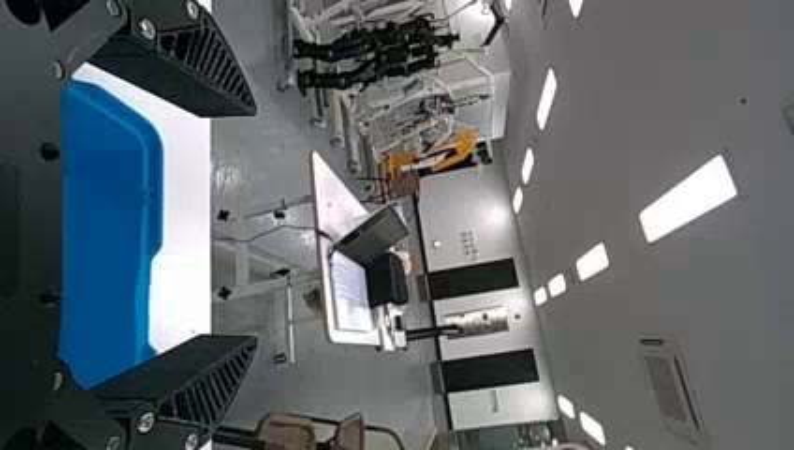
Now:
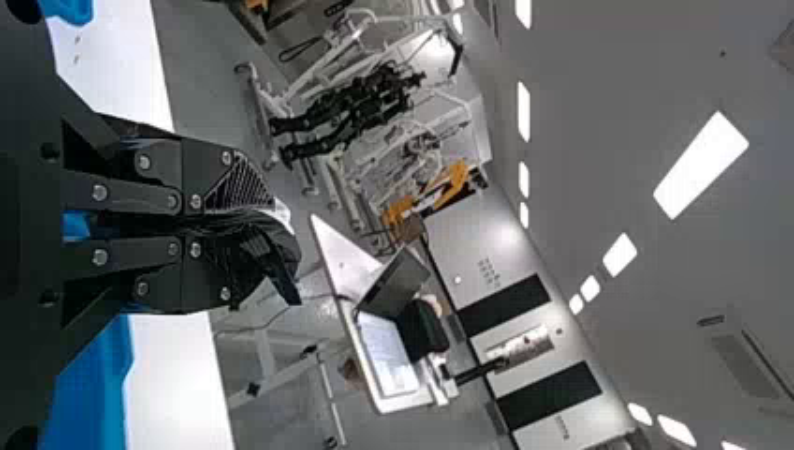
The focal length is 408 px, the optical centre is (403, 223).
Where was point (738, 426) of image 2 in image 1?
[645, 437]
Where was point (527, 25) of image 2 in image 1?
[575, 13]
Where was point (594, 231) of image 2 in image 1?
[577, 234]
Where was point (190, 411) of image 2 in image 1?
[183, 294]
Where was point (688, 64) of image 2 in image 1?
[710, 101]
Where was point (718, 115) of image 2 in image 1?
[718, 158]
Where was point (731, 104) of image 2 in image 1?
[735, 151]
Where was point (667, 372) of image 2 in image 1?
[601, 377]
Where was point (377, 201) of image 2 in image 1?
[380, 148]
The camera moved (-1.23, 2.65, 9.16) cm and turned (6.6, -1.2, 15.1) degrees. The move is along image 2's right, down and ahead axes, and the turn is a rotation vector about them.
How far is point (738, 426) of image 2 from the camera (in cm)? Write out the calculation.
In image 1: (645, 437)
Lens distortion: small
Without the rotation = (645, 437) rotated by (-6.6, 1.2, -15.1) degrees = (730, 425)
Disparity in x = 730 − 738 = -8 px, too small to triangulate
Depth by eye ≈ 402.1 cm
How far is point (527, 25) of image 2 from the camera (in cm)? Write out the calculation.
In image 1: (575, 13)
Lens distortion: small
Without the rotation = (575, 13) rotated by (-6.6, 1.2, -15.1) degrees = (523, 32)
Disparity in y = 32 − 25 = 7 px, too small to triangulate
Depth by eye ≈ 437.6 cm
